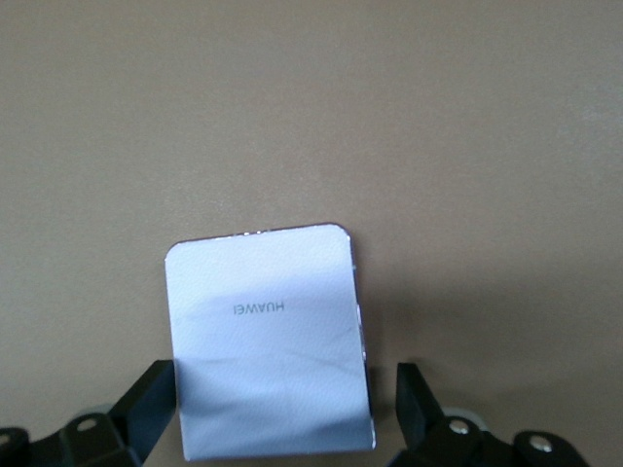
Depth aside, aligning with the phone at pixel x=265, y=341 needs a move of 8mm to the left and 22mm up.
